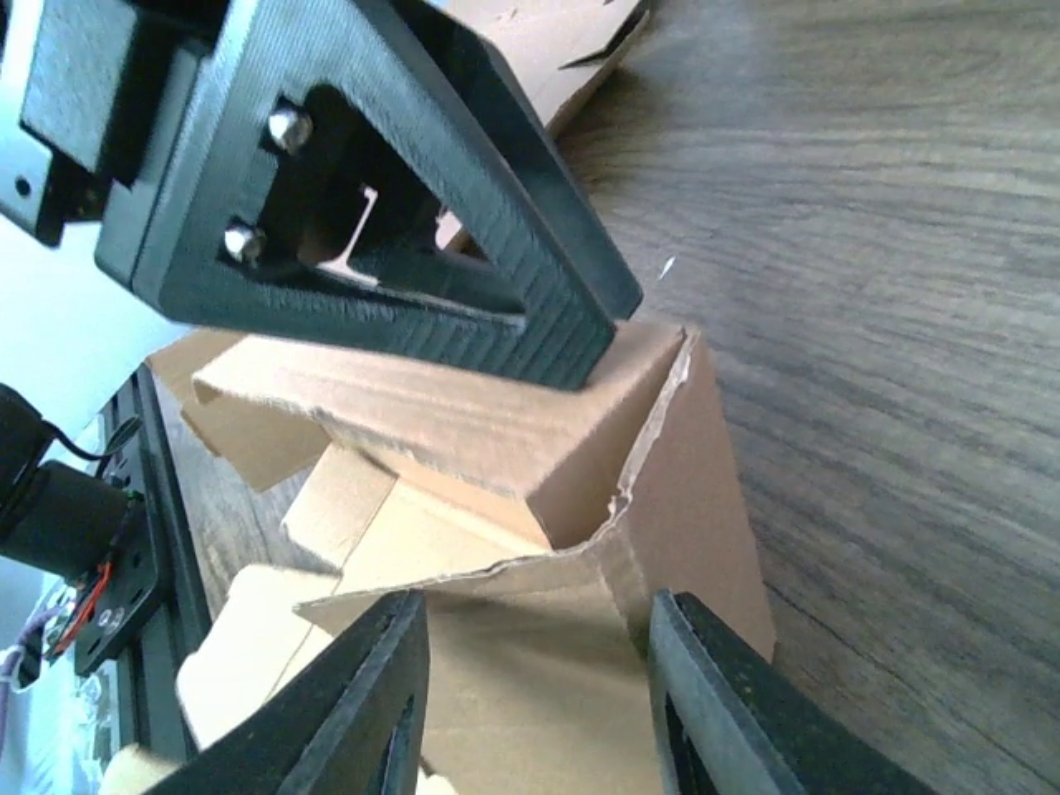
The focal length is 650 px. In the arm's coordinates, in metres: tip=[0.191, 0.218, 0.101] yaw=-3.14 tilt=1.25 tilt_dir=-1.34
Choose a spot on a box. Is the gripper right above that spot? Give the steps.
Box: pixel (539, 620)
Spot straight below the gripper: (539, 631)
Offset right in the image ≈ 0.000 m
Offset up in the image ≈ 0.002 m
Image right, in the arm's axes = (cos(yaw), sin(yaw)) = (cos(-3.14), sin(-3.14)) = (-1.000, -0.002)
Image up, in the arm's axes = (-sin(yaw), cos(yaw)) = (0.002, -1.000)
Move = offset right × image right + offset up × image up = 0.000 × (-1.000, -0.002) + 0.002 × (0.002, -1.000) = (0.000, -0.002) m
Target = tip + move = (0.191, 0.218) + (0.000, -0.002) = (0.191, 0.216) m
Distance to move = √(0.000² + (-0.002)²) = 0.002 m
Lined up (within 0.02 m)? 0.002 < 0.02, so yes
